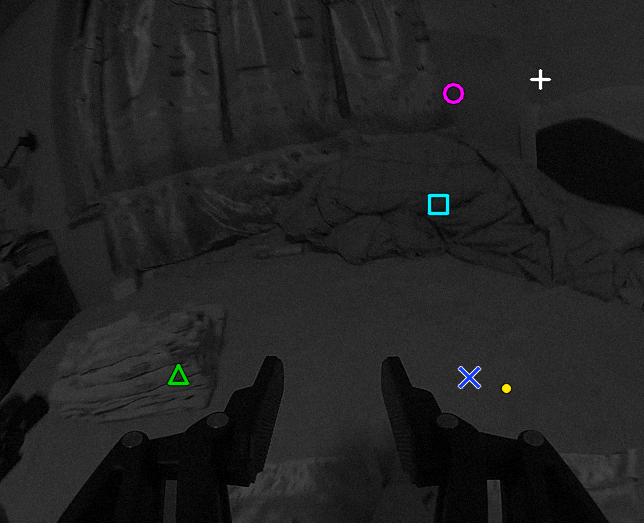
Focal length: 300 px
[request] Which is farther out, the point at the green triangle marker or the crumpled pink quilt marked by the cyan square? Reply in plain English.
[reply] Farther: the crumpled pink quilt marked by the cyan square
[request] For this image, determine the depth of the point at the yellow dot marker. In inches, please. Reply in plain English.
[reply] 12.7 inches from the camera.
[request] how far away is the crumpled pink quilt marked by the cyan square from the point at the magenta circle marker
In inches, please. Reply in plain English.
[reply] They're about 25.8 inches apart.
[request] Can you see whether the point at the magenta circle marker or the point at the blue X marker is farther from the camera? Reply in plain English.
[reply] My answer is the point at the magenta circle marker.
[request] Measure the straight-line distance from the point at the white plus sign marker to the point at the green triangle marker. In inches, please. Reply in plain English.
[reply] It's about 64.2 inches.
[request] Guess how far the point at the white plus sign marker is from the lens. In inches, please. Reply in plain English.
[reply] The depth is 34.9 inches.
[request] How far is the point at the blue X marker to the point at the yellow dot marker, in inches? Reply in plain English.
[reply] roughly 2.2 inches
